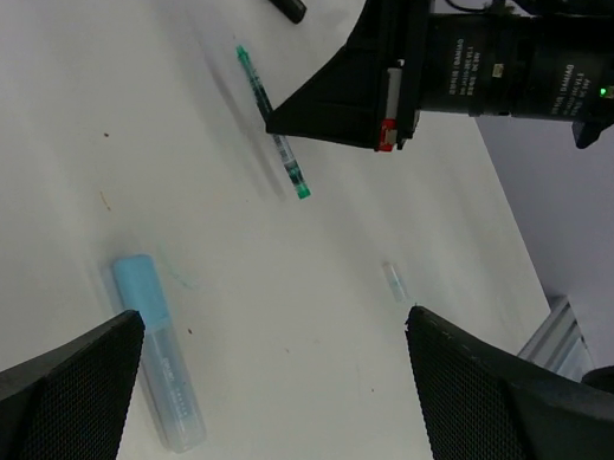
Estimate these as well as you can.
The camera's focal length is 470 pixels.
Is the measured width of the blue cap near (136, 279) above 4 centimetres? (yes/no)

No.

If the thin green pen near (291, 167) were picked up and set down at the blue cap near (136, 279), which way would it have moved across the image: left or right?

Left.

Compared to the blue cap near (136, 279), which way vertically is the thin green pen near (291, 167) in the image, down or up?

Up.

